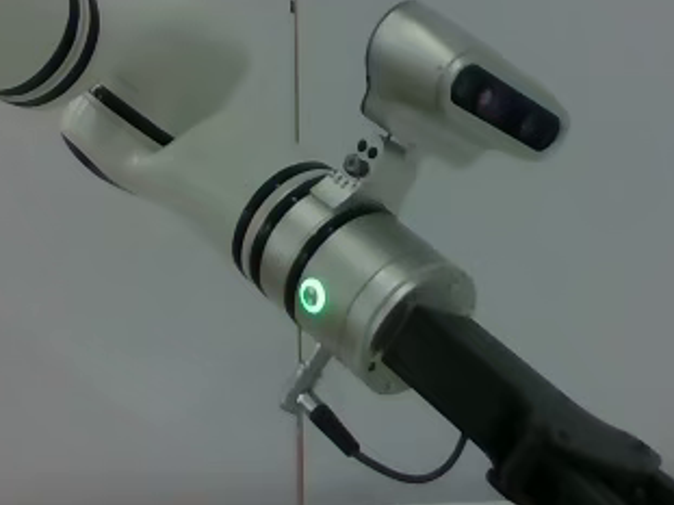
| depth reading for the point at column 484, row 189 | 79.5 cm |
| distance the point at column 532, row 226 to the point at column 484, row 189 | 3.8 cm |
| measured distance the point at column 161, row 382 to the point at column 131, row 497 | 7.6 cm |
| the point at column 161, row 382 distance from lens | 79.6 cm |
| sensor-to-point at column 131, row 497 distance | 80.8 cm |
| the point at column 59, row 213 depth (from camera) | 77.1 cm |
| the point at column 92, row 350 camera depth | 78.8 cm |
